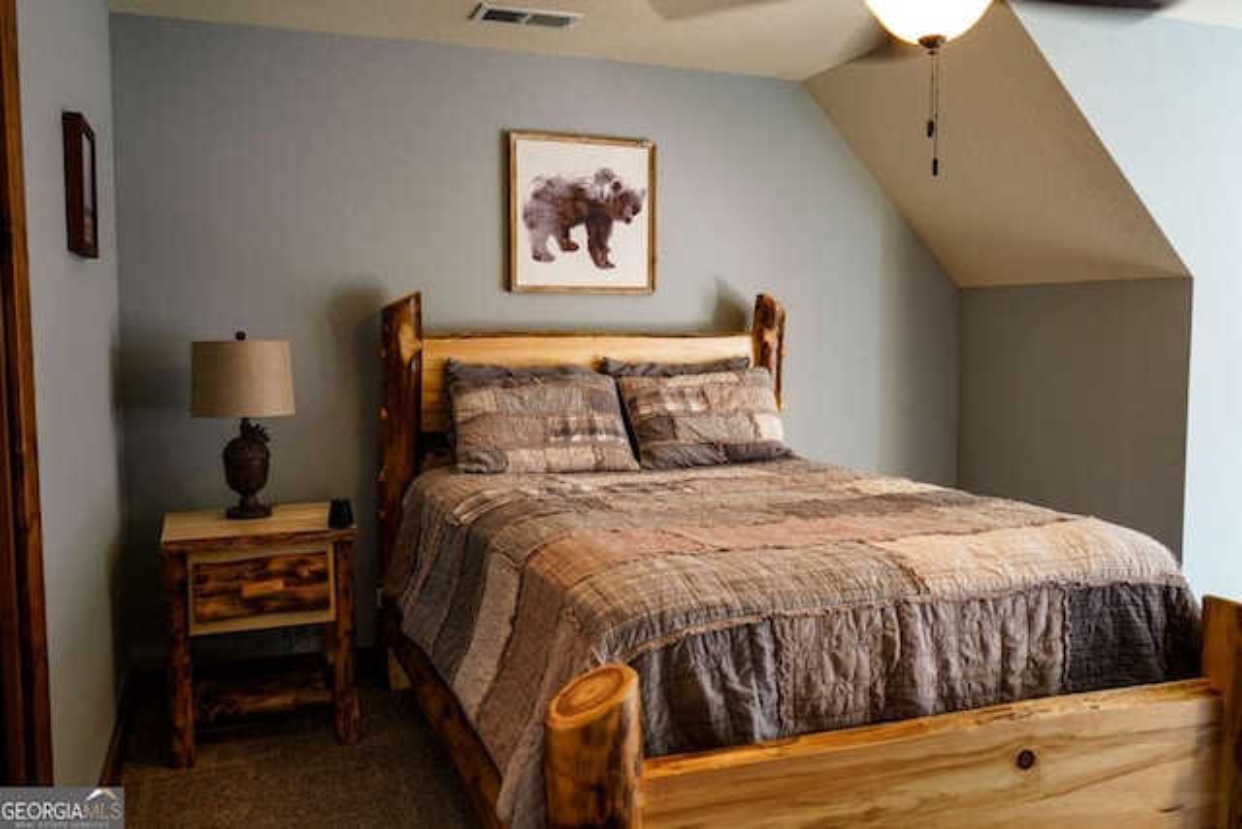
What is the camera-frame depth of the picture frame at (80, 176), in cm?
241.2
